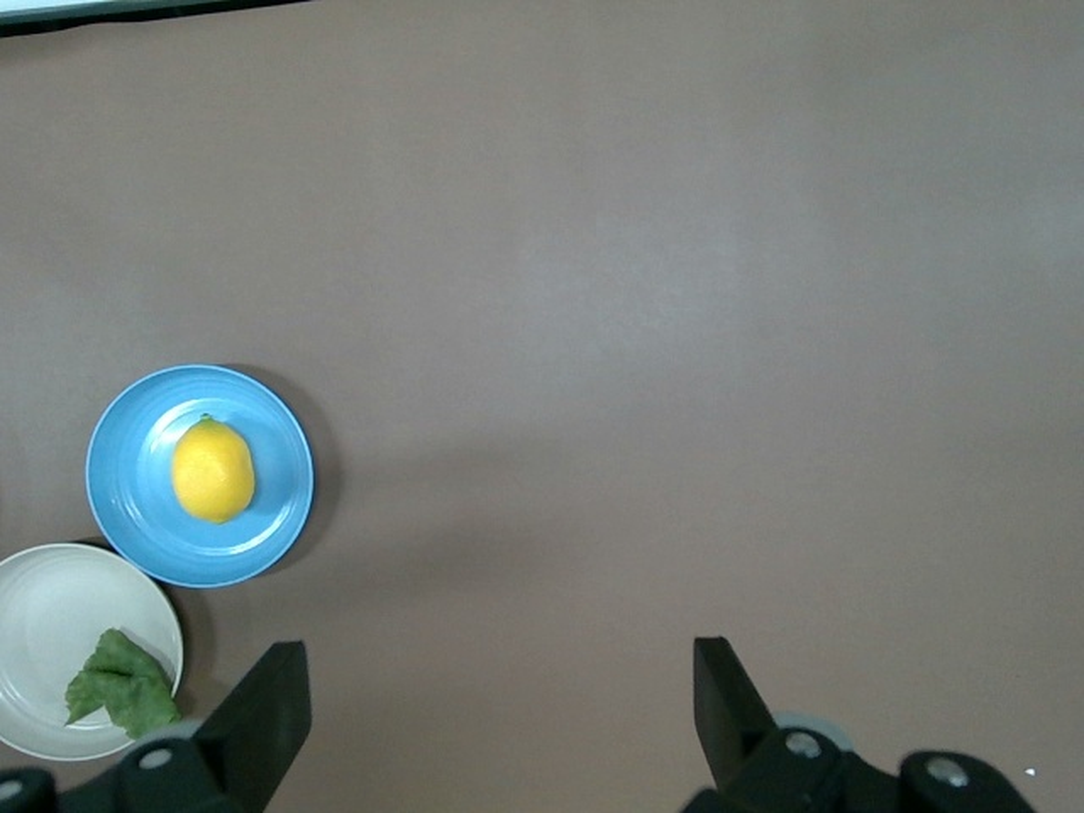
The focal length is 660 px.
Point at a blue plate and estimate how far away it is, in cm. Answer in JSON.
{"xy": [280, 493], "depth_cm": 58.4}
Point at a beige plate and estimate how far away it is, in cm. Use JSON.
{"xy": [51, 620], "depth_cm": 58.7}
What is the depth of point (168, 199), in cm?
57.8
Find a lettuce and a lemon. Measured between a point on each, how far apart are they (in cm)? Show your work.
Lettuce: at (121, 683), depth ≈ 57.6 cm
Lemon: at (214, 471), depth ≈ 53.1 cm
Gap across the image ≈ 22.1 cm
Depth gap = 57.6 - 53.1 = 4.5 cm
Straight-line distance = √(gap across the image² + depth gap²) = √(22.1² + 4.5²) = 22.6 cm
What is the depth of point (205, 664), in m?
0.604
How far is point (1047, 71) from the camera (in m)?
0.585
